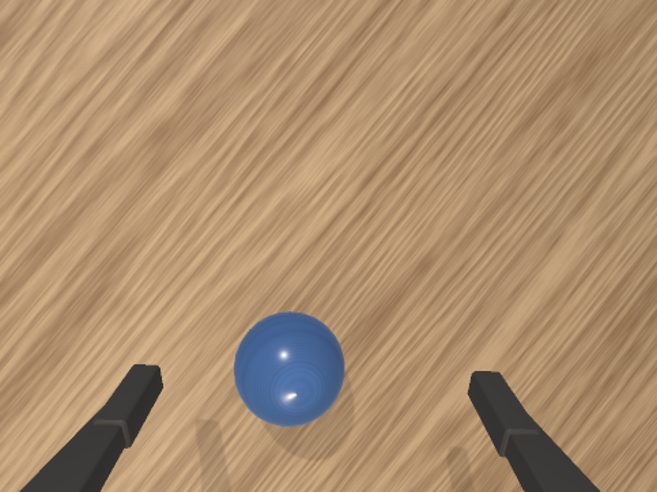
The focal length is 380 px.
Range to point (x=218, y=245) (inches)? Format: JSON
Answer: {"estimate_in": 5.6}
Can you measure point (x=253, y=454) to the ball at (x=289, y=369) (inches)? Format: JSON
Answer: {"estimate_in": 2.6}
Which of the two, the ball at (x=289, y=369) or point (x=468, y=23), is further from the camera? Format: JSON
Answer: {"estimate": "point (x=468, y=23)"}
